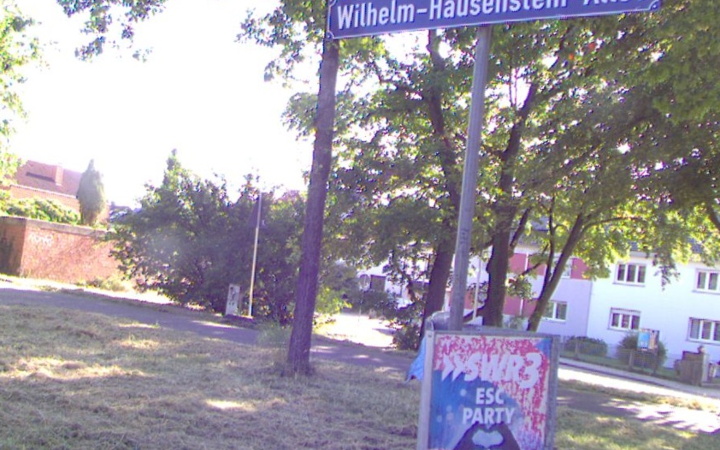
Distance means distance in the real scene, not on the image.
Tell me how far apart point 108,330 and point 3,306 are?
2.84 meters

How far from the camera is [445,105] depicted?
82.9 ft

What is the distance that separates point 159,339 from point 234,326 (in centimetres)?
545

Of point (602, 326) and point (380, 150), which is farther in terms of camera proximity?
point (602, 326)

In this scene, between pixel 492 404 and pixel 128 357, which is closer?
pixel 492 404

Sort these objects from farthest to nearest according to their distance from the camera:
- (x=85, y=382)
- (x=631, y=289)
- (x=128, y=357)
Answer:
(x=631, y=289)
(x=128, y=357)
(x=85, y=382)

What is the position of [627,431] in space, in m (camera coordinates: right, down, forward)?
(3.02, 2.29, 10.03)

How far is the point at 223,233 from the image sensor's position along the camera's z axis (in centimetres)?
2358

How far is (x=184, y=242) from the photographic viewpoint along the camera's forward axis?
70.9 feet

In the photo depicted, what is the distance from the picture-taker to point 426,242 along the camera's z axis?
21.9m

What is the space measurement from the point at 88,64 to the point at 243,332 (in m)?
7.53

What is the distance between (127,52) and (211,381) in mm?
5136

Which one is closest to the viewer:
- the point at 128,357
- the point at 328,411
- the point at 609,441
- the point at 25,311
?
the point at 328,411

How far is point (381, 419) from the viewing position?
8.10 meters

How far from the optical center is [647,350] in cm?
4028

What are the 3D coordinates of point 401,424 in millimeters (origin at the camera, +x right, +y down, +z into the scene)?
(365, 1775, 7799)

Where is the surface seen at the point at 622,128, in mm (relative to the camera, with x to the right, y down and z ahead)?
(5639, -2000, 19304)

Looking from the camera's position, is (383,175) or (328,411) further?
(383,175)

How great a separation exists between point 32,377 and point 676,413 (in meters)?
10.1

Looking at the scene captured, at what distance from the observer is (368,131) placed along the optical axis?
27.9 metres

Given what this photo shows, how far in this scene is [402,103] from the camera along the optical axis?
81.3 ft

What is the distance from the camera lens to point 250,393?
8.56 m

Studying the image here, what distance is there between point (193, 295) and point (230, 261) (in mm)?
2596
